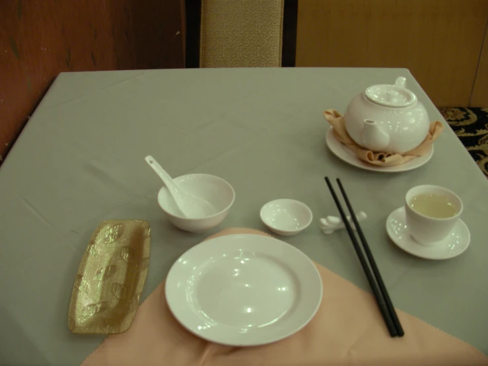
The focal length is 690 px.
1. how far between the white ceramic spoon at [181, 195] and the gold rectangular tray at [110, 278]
6.5 inches
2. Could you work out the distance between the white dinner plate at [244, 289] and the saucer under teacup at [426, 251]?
9.2 inches
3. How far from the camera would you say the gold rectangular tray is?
32.6 inches
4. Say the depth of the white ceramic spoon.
37.0 inches
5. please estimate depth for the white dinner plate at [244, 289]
31.7 inches
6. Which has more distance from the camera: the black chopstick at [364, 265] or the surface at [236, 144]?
the surface at [236, 144]
